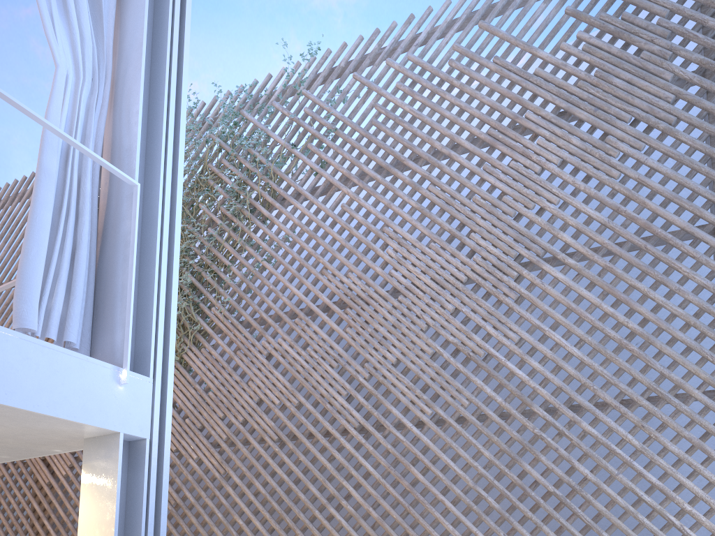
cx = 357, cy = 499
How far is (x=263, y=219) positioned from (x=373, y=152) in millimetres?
799

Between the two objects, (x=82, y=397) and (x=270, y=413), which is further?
(x=270, y=413)

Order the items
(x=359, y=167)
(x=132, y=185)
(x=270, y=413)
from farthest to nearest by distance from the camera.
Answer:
(x=270, y=413) → (x=359, y=167) → (x=132, y=185)

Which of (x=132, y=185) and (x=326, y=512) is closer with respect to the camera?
(x=132, y=185)

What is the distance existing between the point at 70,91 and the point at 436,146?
7.28ft

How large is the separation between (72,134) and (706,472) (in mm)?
2561

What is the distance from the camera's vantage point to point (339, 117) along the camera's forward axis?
3.46 m

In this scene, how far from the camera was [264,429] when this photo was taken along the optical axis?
351 centimetres

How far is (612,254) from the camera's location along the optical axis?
2.87 metres

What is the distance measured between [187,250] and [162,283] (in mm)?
2591

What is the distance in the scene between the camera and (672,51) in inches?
107

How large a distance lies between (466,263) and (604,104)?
37.8 inches

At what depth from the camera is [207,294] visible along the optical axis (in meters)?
3.74

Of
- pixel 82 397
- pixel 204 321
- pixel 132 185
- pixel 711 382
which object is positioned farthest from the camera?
pixel 204 321

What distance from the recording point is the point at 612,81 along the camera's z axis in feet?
9.21

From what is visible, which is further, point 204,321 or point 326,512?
point 326,512

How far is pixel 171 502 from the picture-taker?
367 cm

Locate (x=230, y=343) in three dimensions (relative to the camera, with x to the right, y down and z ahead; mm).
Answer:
(-821, -1005, 3701)

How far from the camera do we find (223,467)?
3537mm

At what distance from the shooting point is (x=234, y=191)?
3749mm

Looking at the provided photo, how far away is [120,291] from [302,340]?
12.0ft

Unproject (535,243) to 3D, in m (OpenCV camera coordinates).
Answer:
(0.89, -1.29, 2.89)

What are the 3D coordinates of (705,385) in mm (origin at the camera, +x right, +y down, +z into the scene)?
(1539, -501, 2540)
